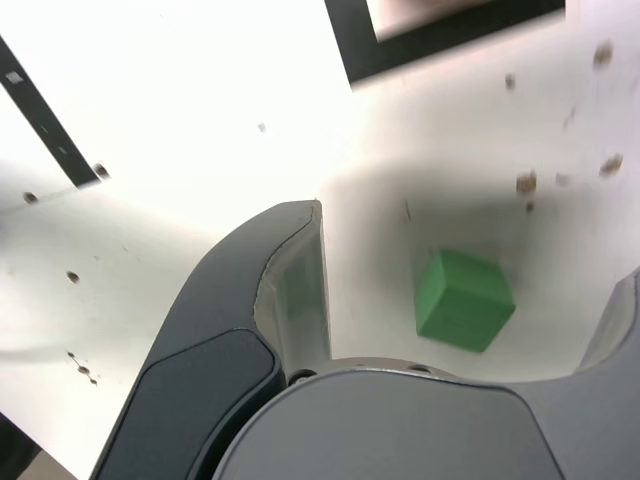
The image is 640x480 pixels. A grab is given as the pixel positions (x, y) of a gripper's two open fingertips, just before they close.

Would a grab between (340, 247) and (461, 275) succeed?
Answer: No

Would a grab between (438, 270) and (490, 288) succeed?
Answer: No

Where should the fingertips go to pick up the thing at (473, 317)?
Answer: [[407, 318], [490, 246]]

